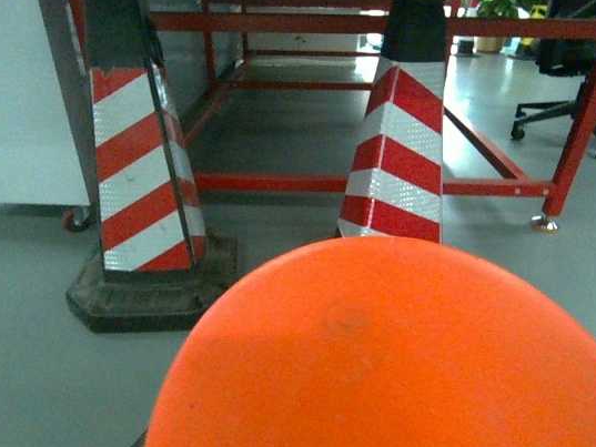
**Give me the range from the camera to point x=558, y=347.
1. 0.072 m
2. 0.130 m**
1.

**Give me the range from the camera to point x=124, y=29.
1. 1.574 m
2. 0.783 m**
2.

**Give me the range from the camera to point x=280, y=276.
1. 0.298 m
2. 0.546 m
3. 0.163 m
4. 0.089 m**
4.

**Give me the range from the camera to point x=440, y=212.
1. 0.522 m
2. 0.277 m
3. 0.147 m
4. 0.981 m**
4.

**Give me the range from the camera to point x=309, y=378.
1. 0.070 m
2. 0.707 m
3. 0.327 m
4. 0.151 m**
1.

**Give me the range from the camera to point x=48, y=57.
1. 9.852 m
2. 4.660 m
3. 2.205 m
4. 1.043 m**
4.

